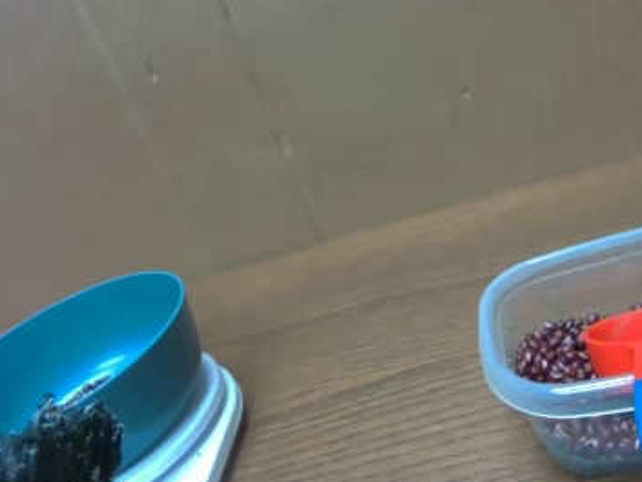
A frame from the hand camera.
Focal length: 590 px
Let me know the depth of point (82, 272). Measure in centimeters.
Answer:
74.9 centimeters
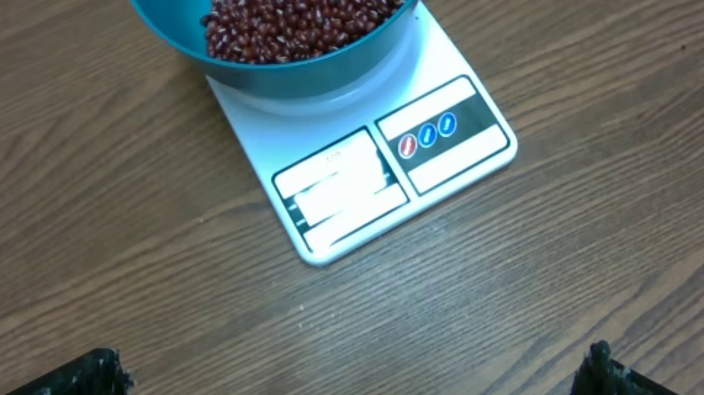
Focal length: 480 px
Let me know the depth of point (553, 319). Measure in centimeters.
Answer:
27.2 centimeters
